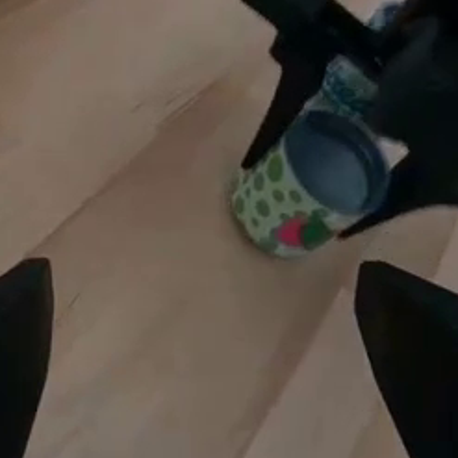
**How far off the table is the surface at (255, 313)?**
0.0 centimetres

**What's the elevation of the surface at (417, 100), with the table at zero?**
14.4 centimetres

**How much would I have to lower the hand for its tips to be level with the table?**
18.0 centimetres

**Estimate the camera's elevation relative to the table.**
27.4 centimetres

